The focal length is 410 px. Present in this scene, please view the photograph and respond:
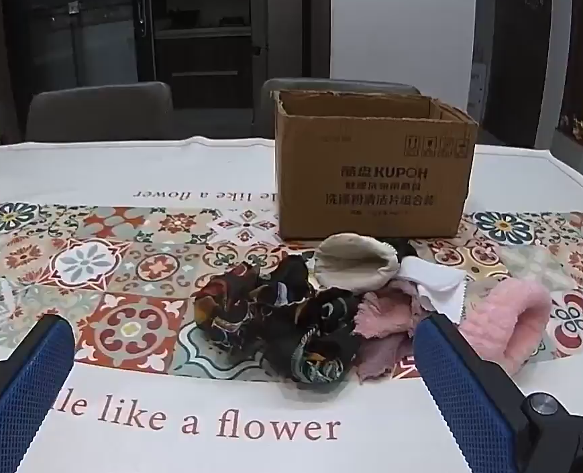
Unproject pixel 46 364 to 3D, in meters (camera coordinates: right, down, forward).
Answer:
(-0.060, 0.034, 0.087)

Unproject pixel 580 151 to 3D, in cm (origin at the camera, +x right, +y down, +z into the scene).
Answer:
(180.2, -46.9, 204.8)

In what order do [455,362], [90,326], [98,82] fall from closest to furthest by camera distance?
[455,362], [90,326], [98,82]

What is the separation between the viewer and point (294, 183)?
0.46m

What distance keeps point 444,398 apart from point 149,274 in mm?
389

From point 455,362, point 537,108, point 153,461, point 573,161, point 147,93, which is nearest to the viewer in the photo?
point 455,362

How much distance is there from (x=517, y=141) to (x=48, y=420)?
3513 millimetres

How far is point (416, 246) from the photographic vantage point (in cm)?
49.5

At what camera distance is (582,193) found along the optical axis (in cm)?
65.1

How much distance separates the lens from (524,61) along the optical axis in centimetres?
270.6

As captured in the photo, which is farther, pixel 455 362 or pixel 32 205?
pixel 32 205

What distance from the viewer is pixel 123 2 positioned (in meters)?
1.43

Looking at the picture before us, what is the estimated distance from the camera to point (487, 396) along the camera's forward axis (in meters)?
0.08

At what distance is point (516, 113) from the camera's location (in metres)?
2.94

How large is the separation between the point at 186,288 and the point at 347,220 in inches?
7.95

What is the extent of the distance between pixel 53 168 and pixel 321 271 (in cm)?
56.6

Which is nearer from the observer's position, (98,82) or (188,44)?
(98,82)

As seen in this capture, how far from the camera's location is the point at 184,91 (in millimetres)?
3404

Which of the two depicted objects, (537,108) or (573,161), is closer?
(573,161)

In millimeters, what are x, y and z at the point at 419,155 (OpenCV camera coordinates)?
(147, -89, 447)

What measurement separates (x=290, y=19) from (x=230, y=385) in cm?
160.8

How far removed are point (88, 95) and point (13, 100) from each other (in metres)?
1.26

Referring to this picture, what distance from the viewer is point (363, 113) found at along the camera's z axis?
0.56 metres
